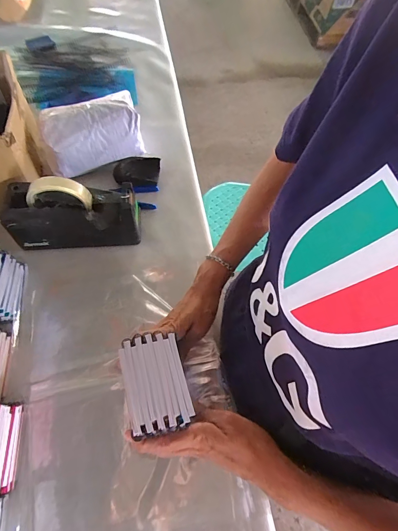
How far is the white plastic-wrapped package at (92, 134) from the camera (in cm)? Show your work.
Opposite edges: (43, 139), (139, 116)
Actual size ~ 19.0 cm
Apparent size = sqrt((139 - 43)**2 + (139 - 116)**2) = 99 px
Focal length ~ 320 px
Distance = focal length * actual size / apparent size = 320 * 19.0 / 99 = 61.4 cm
